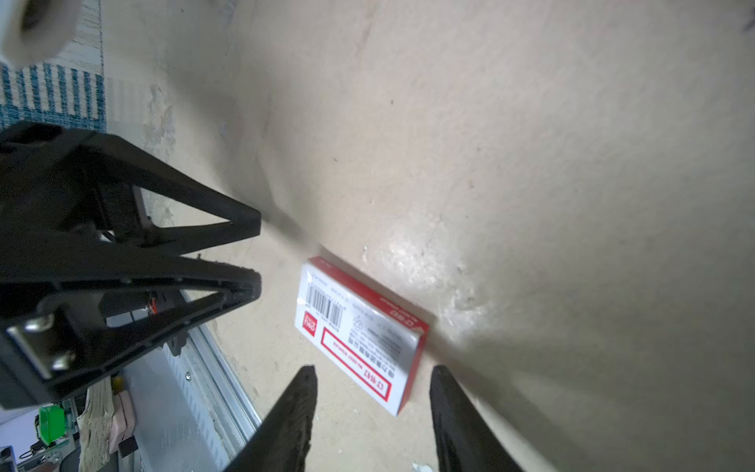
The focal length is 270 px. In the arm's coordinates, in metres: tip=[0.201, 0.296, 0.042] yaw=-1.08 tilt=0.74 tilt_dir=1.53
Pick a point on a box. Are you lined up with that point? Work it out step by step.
Box: pixel (371, 336)
Where the gripper would land if lowered vertically: (397, 360)
Offset right in the picture ≈ -0.014 m
Offset up in the picture ≈ 0.006 m
Picture right, in the arm's axes = (cos(yaw), sin(yaw)) = (cos(-1.08), sin(-1.08)) = (0.471, -0.882)
Picture up, in the arm's axes = (-sin(yaw), cos(yaw)) = (0.882, 0.471)
Move = offset right · picture right + offset up · picture up = -0.014 · (0.471, -0.882) + 0.006 · (0.882, 0.471) = (-0.001, 0.015) m
Goal = tip + move = (0.201, 0.296) + (-0.001, 0.015) = (0.200, 0.311) m
Length of the move = √((-0.001)² + 0.015²) = 0.015 m
Lined up (within 0.02 m)? 0.015 < 0.02, so yes
